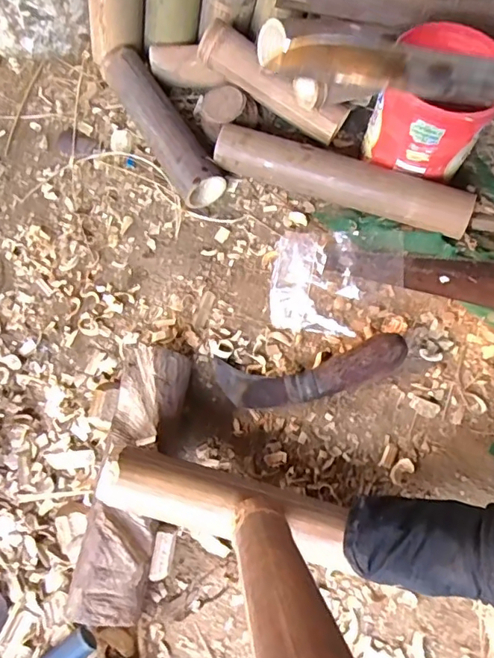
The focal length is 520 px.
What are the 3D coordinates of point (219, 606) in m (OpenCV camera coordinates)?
(-0.028, 0.276, 0.517)

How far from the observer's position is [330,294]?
0.651 meters

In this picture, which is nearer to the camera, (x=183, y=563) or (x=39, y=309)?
(x=183, y=563)

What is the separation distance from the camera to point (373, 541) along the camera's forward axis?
0.466 meters

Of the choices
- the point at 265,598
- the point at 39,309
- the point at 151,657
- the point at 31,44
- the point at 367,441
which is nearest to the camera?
the point at 265,598

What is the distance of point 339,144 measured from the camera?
2.408ft

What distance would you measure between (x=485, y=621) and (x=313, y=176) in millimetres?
513

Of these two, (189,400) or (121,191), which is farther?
(121,191)

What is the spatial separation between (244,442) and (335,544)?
14.6 cm

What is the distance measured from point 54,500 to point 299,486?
262 mm

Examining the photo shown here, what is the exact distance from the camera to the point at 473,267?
638 millimetres

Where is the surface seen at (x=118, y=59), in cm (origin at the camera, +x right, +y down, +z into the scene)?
(-17.7, -37.0, 71.4)

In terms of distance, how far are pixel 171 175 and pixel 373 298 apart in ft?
1.003

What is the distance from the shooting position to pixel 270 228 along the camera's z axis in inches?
27.16

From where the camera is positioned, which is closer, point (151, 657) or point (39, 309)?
point (151, 657)

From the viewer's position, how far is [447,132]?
1.922ft

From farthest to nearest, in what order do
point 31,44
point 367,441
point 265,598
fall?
point 31,44 → point 367,441 → point 265,598

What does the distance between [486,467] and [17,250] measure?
0.623m

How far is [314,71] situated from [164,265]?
0.359 m

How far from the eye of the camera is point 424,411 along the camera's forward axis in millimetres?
593

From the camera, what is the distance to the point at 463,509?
1.610ft

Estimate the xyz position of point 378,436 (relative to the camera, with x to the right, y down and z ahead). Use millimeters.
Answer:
(148, 121, 582)

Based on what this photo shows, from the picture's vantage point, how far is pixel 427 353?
0.620m
